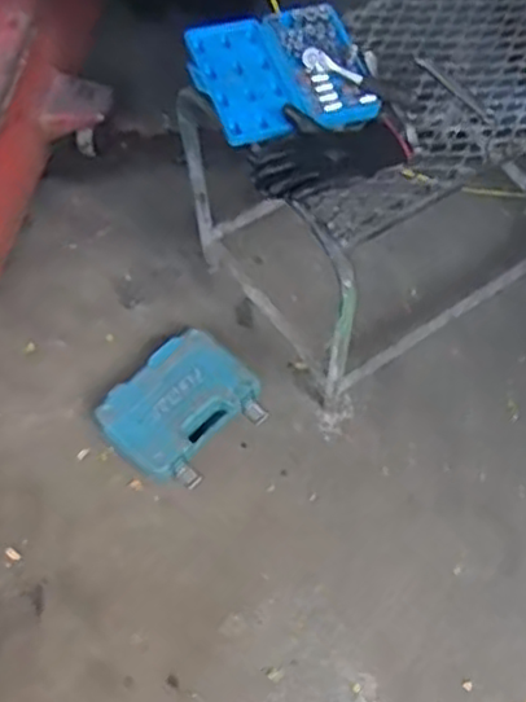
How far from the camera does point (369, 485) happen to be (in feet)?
4.606

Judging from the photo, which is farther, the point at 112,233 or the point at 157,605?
the point at 112,233

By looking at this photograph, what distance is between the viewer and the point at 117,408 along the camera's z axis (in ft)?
4.717

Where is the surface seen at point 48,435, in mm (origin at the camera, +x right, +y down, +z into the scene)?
(-377, 153, 1433)

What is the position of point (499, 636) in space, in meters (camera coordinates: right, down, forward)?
(0.395, 0.477, 1.261)

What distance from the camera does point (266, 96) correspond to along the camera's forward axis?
3.963ft

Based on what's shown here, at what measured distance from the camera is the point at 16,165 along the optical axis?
63.83 inches

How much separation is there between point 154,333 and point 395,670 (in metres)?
0.756

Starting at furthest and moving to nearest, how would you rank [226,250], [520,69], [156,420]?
[226,250]
[156,420]
[520,69]

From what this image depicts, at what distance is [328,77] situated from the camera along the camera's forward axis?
120.0 cm

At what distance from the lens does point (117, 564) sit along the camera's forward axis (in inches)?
52.93

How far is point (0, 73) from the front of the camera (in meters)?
1.662

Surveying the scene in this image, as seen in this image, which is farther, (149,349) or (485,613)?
(149,349)

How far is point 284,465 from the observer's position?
1428 millimetres

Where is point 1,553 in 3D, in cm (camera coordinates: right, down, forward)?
(-44.1, 34.6, 135.8)

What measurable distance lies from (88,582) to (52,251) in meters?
0.681

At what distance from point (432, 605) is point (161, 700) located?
479 millimetres

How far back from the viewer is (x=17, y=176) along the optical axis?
64.50 inches

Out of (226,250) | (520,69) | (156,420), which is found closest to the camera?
(520,69)

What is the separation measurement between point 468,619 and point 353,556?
0.734 feet

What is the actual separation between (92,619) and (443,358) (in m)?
0.797

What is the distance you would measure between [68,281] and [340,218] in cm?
66.0

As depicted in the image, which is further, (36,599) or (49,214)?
(49,214)
